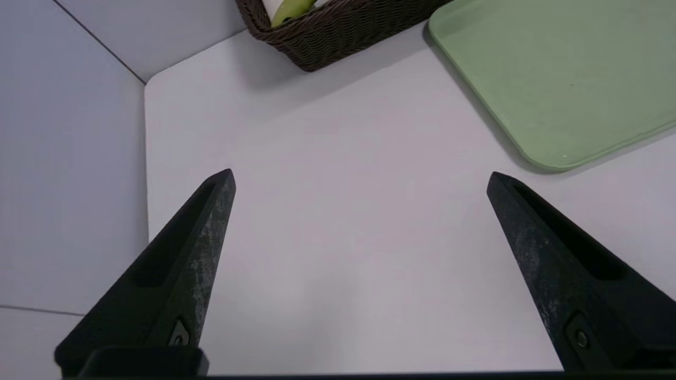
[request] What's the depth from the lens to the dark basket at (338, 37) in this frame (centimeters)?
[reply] 41.6 cm
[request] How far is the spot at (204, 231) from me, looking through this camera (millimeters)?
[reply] 92 mm
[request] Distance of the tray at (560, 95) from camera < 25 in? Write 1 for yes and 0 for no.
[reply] 1
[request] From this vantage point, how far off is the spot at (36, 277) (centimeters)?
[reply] 28.9 cm
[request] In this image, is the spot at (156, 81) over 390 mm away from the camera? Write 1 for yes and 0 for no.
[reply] 1
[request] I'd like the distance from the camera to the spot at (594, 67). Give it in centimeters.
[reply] 34.8 cm
